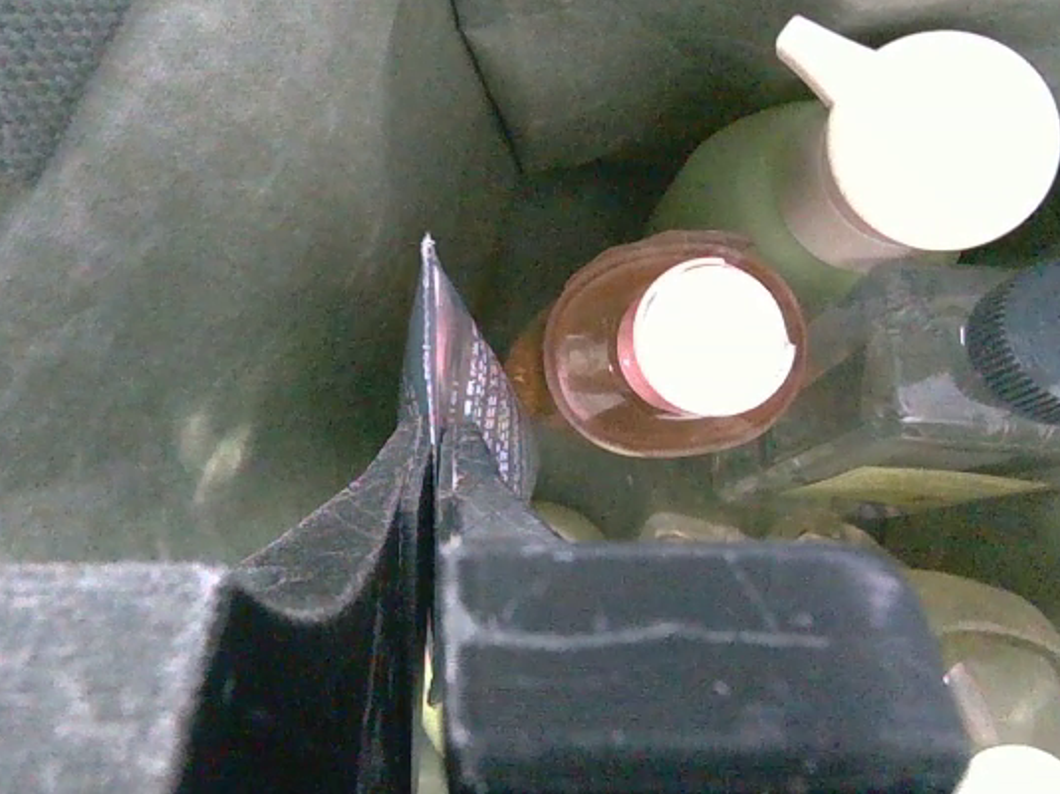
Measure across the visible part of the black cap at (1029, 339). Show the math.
Real span ≈ 3.3 cm
Edges: (1029, 268), (1029, 417)
Span in the image = 417 - 268 = 149 px
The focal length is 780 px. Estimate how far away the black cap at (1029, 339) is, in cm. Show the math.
Distance = focal length × real span / span in the image = 780 × 3.3 / 149 = 17.3 cm
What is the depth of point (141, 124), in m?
0.118
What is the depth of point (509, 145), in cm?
28.8
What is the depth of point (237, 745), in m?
0.039
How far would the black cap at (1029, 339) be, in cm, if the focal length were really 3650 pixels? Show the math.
Distance = focal length × real span / span in the image = 3650 × 3.3 / 149 = 80.8 cm
